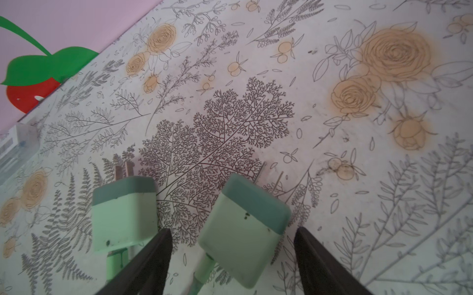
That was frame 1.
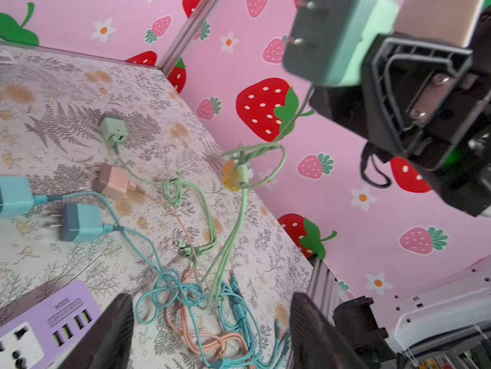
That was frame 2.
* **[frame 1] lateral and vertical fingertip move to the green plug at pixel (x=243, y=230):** Right by 0.7cm and up by 0.3cm
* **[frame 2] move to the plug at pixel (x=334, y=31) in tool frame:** Right by 5.1cm, up by 7.7cm and forward by 5.9cm
